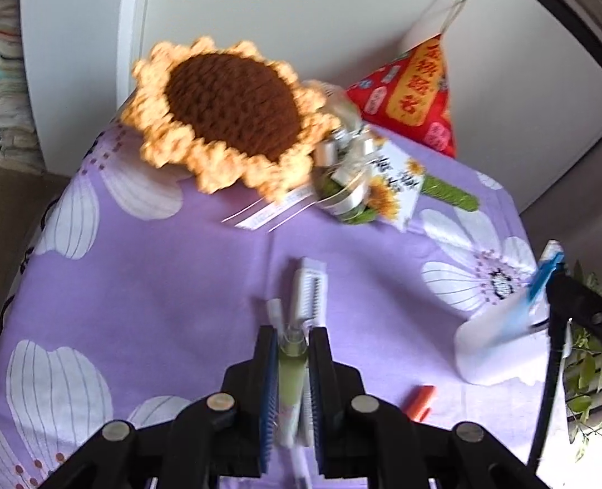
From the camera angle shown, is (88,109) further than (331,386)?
Yes

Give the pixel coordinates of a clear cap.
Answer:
(295, 345)

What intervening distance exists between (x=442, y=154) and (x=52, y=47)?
71.5 centimetres

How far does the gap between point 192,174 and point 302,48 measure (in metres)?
0.39

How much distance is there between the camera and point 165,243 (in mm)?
251

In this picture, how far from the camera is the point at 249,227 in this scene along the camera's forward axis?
0.884ft

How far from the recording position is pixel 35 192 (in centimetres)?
74.2

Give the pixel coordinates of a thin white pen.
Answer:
(298,450)

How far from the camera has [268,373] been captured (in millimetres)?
93

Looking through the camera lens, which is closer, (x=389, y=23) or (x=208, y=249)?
(x=208, y=249)

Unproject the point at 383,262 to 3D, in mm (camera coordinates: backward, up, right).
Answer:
(-318, -17, 79)

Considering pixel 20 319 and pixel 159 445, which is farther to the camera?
pixel 20 319

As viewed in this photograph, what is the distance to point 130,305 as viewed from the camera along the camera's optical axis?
0.707 feet

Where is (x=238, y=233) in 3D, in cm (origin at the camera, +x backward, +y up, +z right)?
(-27.8, 0.9, -5.2)

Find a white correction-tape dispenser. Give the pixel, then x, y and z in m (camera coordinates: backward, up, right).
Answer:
(310,291), at (-0.258, -0.035, 0.007)

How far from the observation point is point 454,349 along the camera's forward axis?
0.962 ft

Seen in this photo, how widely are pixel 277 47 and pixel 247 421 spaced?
0.61 m

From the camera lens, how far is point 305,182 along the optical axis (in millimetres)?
312

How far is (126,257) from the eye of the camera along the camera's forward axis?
0.764 ft

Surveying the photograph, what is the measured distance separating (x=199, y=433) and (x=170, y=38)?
653 mm
